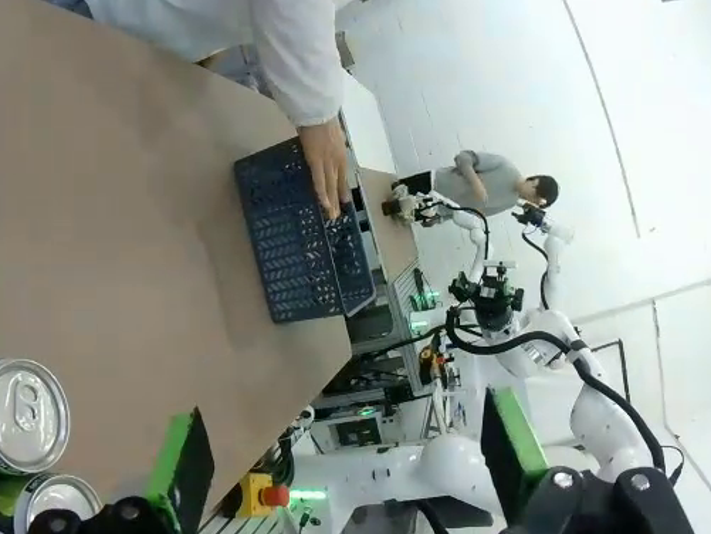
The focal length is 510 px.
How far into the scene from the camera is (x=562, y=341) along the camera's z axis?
103.7 cm

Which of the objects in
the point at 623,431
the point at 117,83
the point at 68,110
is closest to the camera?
the point at 68,110

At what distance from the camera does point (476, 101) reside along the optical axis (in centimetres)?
410.7

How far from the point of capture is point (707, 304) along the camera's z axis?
3.783 meters

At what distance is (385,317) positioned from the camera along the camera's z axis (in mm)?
3133

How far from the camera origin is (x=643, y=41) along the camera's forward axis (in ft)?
11.678

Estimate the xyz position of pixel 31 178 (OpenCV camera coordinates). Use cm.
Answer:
(-29.2, -8.1, 39.6)

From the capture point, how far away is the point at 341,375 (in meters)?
3.099

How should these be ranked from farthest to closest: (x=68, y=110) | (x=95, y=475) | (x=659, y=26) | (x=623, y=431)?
(x=659, y=26) > (x=623, y=431) > (x=68, y=110) > (x=95, y=475)

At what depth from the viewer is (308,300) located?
0.800 metres

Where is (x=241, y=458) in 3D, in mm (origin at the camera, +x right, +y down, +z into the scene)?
(-148, 251, 631)

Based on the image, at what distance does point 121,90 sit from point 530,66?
405.9 centimetres

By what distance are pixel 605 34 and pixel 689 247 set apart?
1.925 m

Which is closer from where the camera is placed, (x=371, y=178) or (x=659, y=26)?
(x=371, y=178)

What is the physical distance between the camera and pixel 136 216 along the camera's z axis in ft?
1.769

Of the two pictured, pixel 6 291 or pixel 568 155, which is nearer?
pixel 6 291

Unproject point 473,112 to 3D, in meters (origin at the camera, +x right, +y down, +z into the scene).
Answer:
(1.003, -1.299, 4.136)

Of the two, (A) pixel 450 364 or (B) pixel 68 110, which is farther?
(A) pixel 450 364

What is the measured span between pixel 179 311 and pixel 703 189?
445.2 centimetres

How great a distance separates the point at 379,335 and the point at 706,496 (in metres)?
2.723

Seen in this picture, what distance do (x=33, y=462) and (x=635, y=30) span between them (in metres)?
4.680

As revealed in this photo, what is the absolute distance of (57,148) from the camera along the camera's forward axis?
43.5 cm

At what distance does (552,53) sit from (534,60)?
174 millimetres
